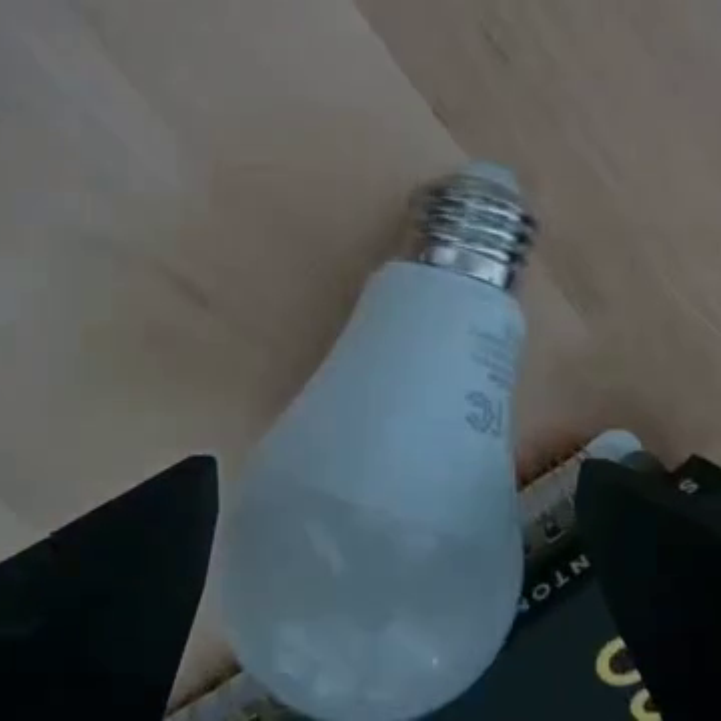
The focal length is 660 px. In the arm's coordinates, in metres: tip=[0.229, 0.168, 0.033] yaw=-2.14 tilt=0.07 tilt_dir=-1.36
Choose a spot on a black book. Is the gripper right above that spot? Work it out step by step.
Black book: at (553, 651)
Where the gripper would land: (377, 390)
Offset right in the picture ≈ 0.036 m
Offset up in the picture ≈ -0.051 m
Picture right, in the arm's axes = (cos(yaw), sin(yaw)) = (cos(-2.14), sin(-2.14)) = (-0.539, -0.842)
Picture up, in the arm's axes = (-sin(yaw), cos(yaw)) = (0.842, -0.539)
Move = offset right * picture right + offset up * picture up = 0.036 * (-0.539, -0.842) + (-0.051) * (0.842, -0.539) = (-0.062, -0.003) m
Goal = tip + move = (0.229, 0.168) + (-0.062, -0.003) = (0.167, 0.165) m
Distance to move = sqrt((-0.062)^2 + (-0.003)^2) = 0.062 m
Lined up (within 0.02 m)? 0.062 >= 0.02, so no
